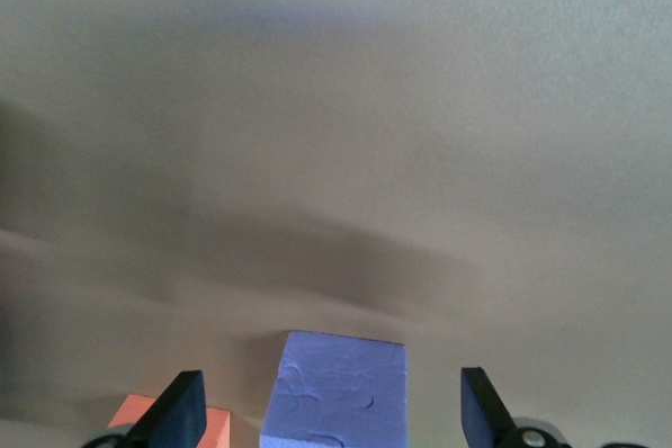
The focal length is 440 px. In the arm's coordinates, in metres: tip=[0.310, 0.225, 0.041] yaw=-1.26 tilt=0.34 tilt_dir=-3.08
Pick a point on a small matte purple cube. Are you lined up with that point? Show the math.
Small matte purple cube: at (336, 417)
Spot straight below the gripper: (347, 298)
Offset right in the picture ≈ 0.000 m
Offset up in the picture ≈ -0.024 m
Picture right, in the arm's axes = (cos(yaw), sin(yaw)) = (cos(-1.26), sin(-1.26)) = (0.306, -0.952)
Picture up, in the arm's axes = (-sin(yaw), cos(yaw)) = (0.952, 0.306)
Move = offset right × picture right + offset up × picture up = 0.000 × (0.306, -0.952) + (-0.024) × (0.952, 0.306) = (-0.023, -0.007) m
Goal = tip + move = (0.310, 0.225) + (-0.023, -0.007) = (0.287, 0.218) m
Length of the move = √((-0.023)² + (-0.007)²) = 0.024 m
Lined up (within 0.02 m)? 0.024 ≥ 0.02, so no
